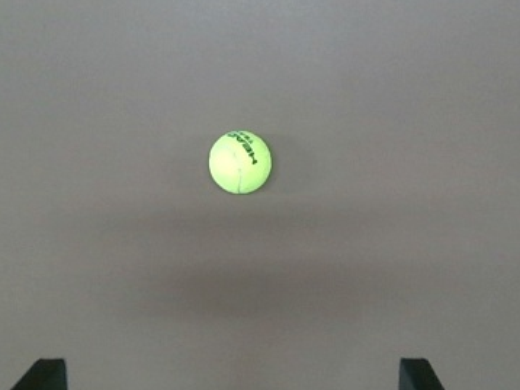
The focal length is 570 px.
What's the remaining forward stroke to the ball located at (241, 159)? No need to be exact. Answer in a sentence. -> The approach depth from the fingertips to the ball located at (241, 159) is about 418 mm.
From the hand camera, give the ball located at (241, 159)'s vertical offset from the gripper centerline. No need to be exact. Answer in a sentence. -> From the hand camera's perspective, the ball located at (241, 159) is offset from the gripper centerline by 21 mm up.
